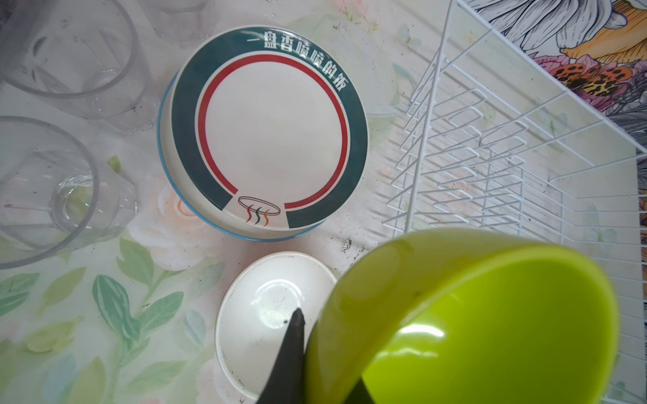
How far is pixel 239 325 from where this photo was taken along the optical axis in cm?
23.7

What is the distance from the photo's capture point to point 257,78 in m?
0.245

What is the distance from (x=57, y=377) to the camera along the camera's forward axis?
192mm

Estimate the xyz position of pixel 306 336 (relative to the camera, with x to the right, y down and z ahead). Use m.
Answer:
(-0.010, 0.148, 0.253)

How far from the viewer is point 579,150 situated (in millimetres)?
496

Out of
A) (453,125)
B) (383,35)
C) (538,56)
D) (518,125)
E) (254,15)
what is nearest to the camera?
(254,15)

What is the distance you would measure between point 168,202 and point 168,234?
3.0cm

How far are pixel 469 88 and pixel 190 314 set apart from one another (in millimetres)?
528

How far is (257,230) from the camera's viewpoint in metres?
0.211

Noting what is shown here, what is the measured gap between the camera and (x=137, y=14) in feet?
0.808

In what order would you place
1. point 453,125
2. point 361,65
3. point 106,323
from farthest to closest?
point 453,125 > point 361,65 > point 106,323

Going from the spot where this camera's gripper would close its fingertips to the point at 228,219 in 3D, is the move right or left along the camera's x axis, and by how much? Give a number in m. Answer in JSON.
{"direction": "left", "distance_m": 0.076}

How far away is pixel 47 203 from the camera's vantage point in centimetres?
20.3

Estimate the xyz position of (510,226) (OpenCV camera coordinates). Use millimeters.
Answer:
(339, 52, 393)

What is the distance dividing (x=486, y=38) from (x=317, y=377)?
60.3 centimetres

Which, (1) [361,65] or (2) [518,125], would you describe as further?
(2) [518,125]

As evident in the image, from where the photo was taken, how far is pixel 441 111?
37.6 cm

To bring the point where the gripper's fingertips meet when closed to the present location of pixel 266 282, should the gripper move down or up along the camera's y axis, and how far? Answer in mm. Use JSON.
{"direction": "down", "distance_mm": 41}

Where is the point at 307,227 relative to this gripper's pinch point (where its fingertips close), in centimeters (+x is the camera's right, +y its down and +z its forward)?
(-0.7, -2.0, 13.4)

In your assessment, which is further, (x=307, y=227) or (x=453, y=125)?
(x=453, y=125)

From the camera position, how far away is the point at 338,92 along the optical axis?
26.7 centimetres

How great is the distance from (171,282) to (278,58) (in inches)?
9.69

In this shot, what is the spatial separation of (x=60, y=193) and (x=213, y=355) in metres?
0.202

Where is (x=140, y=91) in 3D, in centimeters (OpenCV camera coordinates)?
(-14.4, -7.9, 18.6)

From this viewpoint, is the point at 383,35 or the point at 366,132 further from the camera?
the point at 383,35

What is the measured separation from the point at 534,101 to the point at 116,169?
0.707 meters

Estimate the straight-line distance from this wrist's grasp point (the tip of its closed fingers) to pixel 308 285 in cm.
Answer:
17.8
